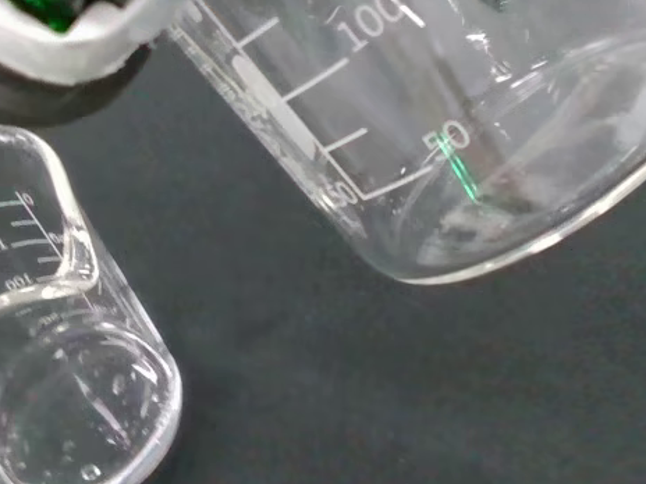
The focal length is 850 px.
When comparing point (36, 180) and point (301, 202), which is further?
point (301, 202)

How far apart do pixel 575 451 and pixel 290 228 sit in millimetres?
125

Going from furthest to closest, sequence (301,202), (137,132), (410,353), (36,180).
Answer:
1. (137,132)
2. (301,202)
3. (410,353)
4. (36,180)

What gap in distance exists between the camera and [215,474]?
0.25m

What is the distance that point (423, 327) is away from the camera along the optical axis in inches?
10.84

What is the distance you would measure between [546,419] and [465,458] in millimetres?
26

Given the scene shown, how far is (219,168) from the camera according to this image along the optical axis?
0.34 meters

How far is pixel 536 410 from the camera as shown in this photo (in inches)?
9.89

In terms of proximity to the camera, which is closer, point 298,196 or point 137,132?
point 298,196

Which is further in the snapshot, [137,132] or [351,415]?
[137,132]

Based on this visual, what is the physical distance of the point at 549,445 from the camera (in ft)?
0.80

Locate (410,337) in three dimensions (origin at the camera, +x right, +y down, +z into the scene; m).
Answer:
(0.028, 0.031, 0.274)

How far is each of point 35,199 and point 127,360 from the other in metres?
0.06

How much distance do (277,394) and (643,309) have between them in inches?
4.60

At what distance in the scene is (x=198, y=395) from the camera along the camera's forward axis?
271 millimetres

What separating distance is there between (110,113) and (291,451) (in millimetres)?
186

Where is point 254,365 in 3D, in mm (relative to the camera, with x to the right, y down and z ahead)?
(-22, 40, 276)

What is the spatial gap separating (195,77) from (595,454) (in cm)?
23.2

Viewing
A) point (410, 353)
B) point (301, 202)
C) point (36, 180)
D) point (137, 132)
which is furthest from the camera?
point (137, 132)

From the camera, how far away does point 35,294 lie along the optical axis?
19.3cm

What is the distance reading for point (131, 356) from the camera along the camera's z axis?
10.63 inches

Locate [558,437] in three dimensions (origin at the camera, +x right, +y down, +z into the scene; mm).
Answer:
(67, 56, 245)

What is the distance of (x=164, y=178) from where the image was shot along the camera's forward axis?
1.112ft
